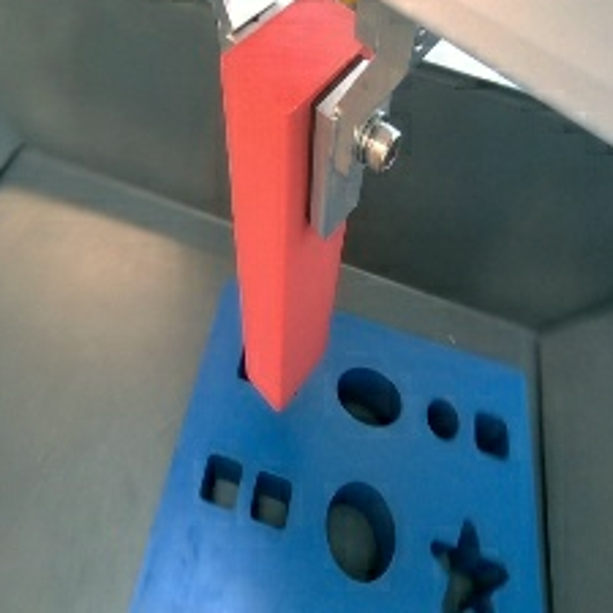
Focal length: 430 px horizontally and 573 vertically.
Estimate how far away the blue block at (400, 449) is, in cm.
28.5
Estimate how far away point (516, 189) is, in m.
0.315
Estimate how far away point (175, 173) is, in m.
0.409
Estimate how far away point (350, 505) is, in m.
0.300
